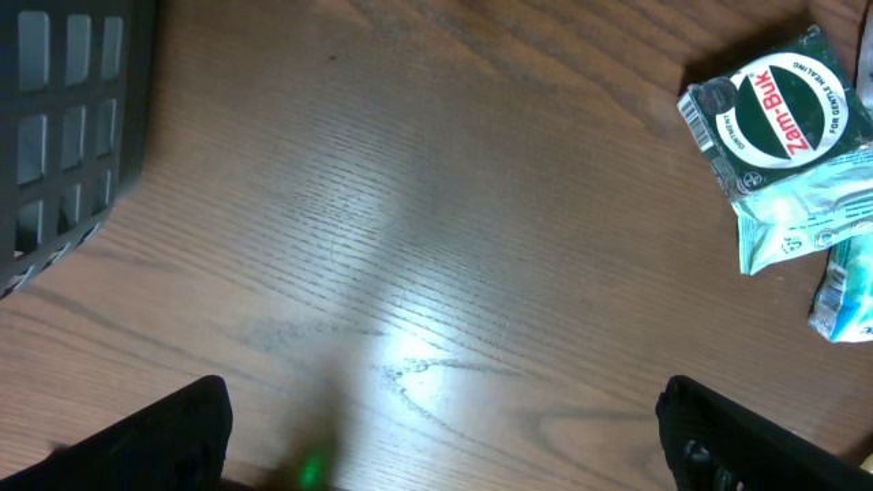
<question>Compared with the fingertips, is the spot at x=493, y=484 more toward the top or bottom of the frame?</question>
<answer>bottom</answer>
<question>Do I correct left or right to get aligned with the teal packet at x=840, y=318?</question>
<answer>right</answer>
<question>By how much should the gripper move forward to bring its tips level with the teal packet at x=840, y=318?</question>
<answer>14.8 cm</answer>
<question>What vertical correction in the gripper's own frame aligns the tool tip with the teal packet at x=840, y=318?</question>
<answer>8.3 cm down</answer>
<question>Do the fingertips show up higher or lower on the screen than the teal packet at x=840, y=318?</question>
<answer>lower</answer>
